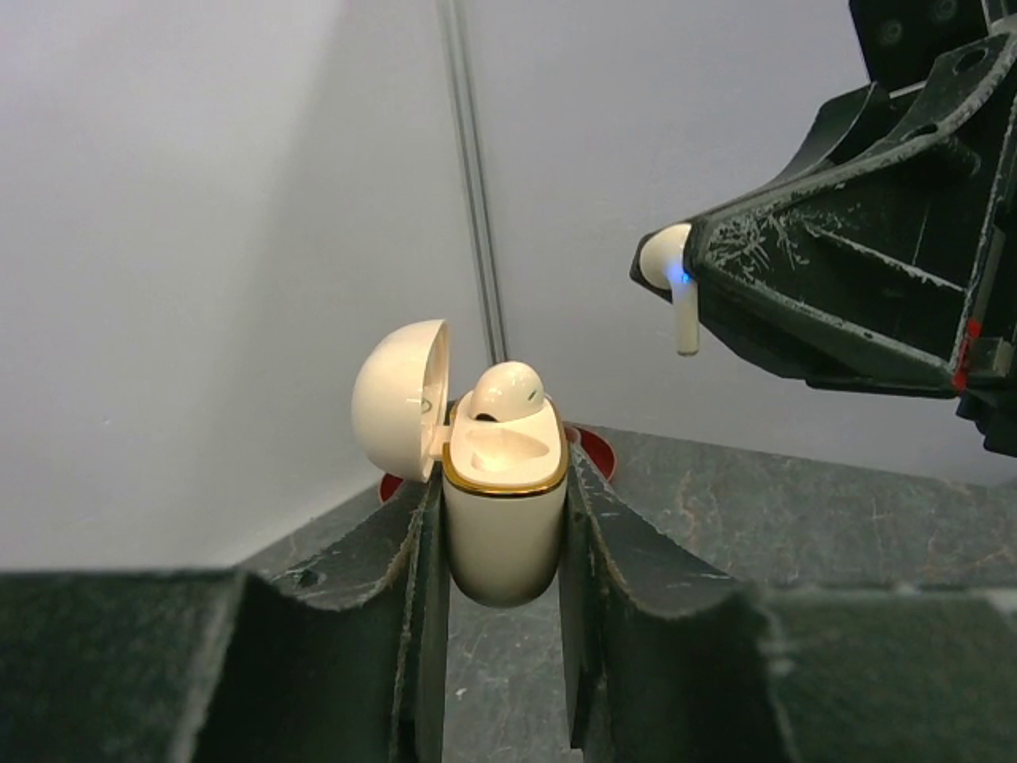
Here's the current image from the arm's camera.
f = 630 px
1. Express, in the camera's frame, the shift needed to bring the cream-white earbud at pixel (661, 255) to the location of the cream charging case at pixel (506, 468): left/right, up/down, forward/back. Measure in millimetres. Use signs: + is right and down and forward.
[-38, 48, -34]
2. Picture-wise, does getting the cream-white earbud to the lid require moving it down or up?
down
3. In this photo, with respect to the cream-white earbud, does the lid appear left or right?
left
